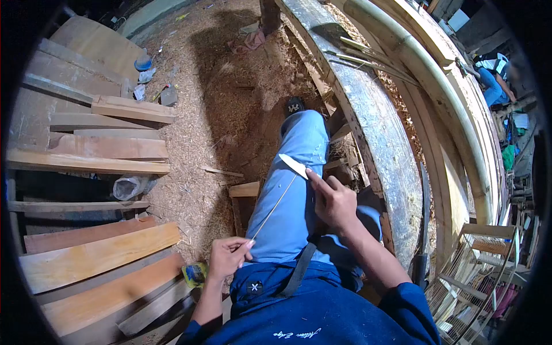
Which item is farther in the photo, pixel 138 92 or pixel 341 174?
pixel 138 92

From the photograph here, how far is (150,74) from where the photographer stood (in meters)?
1.021

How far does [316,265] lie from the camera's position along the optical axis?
1.180 feet

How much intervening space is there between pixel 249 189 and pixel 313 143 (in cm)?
39.9

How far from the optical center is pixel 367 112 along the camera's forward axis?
350 millimetres

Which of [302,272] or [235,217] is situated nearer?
[302,272]

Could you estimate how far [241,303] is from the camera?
33.2 centimetres

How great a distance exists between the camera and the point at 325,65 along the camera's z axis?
1.267 ft

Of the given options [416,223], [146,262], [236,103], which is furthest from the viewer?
[236,103]

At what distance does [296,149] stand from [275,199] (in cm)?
12.4

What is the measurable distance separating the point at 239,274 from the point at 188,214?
0.602m

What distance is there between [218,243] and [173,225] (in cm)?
61.9

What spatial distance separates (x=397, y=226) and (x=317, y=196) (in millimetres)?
211

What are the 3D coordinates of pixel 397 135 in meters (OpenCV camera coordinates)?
(0.289, -0.094, 0.343)

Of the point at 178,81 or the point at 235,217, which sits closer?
the point at 235,217

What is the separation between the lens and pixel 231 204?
83.2 cm

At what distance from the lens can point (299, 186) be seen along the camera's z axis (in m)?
0.394

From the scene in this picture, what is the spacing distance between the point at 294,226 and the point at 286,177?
112mm

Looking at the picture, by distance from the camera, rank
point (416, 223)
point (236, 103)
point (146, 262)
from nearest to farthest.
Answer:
point (416, 223), point (146, 262), point (236, 103)

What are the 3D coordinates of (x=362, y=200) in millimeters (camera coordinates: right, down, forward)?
(415, 126, 783)

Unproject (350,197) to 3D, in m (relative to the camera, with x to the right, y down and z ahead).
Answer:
(0.161, 0.049, 0.362)

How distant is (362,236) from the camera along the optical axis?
33.4cm

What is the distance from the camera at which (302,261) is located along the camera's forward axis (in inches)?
14.17
